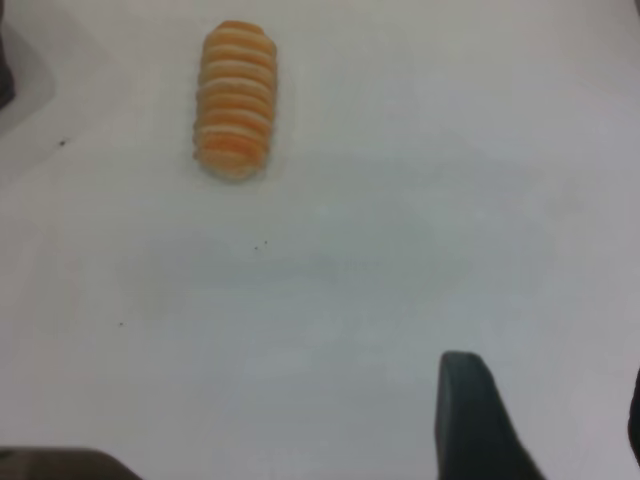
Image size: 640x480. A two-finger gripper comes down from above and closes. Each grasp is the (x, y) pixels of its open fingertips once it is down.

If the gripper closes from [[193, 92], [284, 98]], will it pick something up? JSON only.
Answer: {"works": true}

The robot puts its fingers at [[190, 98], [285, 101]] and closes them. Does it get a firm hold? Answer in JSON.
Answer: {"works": true}

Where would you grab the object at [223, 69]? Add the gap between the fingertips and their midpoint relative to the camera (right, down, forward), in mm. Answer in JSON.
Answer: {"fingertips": [[186, 104], [288, 106]], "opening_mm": 85, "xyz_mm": [-65, -117, 512]}

